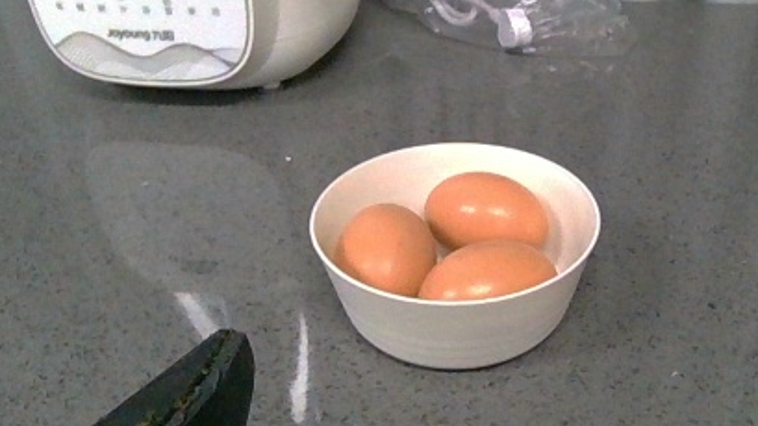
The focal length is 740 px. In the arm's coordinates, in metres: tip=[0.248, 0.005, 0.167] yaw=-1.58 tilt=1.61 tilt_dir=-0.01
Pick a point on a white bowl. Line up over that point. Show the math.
White bowl: pixel (421, 332)
Going straight down, the gripper lands: below the picture
Gap right in the picture ≈ -0.032 m
Gap up in the picture ≈ 0.137 m
Picture right, in the arm's axes = (cos(yaw), sin(yaw)) = (cos(-1.58), sin(-1.58)) = (-0.009, -1.000)
Picture up, in the arm's axes = (-sin(yaw), cos(yaw)) = (1.000, -0.009)
Move = gap right × picture right + gap up × picture up = -0.032 × (-0.009, -1.000) + 0.137 × (1.000, -0.009) = (0.137, 0.031) m
Target = tip + move = (0.248, 0.005) + (0.137, 0.031) = (0.385, 0.036) m
Length of the move = √(0.137² + 0.031²) = 0.140 m
Lined up before the move (within 0.02 m)? 0.140 ≥ 0.02, so no
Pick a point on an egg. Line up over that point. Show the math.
Egg: pixel (486, 269)
Going straight down, the gripper lands: below the picture
Gap right in the picture ≈ -0.007 m
Gap up in the picture ≈ 0.152 m
Picture right, in the arm's axes = (cos(yaw), sin(yaw)) = (cos(-1.58), sin(-1.58)) = (-0.009, -1.000)
Picture up, in the arm's axes = (-sin(yaw), cos(yaw)) = (1.000, -0.009)
Move = gap right × picture right + gap up × picture up = -0.007 × (-0.009, -1.000) + 0.152 × (1.000, -0.009) = (0.152, 0.006) m
Target = tip + move = (0.248, 0.005) + (0.152, 0.006) = (0.400, 0.011) m
Length of the move = √(0.152² + 0.006²) = 0.152 m
Lined up before the move (within 0.02 m)? 0.152 ≥ 0.02, so no
